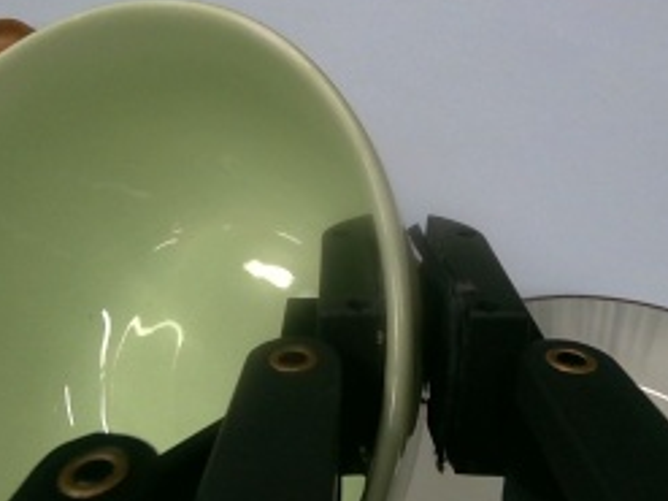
estimated depth of the pale green glazed ceramic bowl at pixel x=106, y=310 (centimetres) ... 17.2
the spot at pixel x=471, y=69 camera depth (centimetres) ... 30.7
the spot at pixel x=620, y=1 range from camera (centimetres) ... 31.4
the spot at pixel x=534, y=440-to-spot at pixel x=160, y=150 depth gap (centimetres) ... 9.6
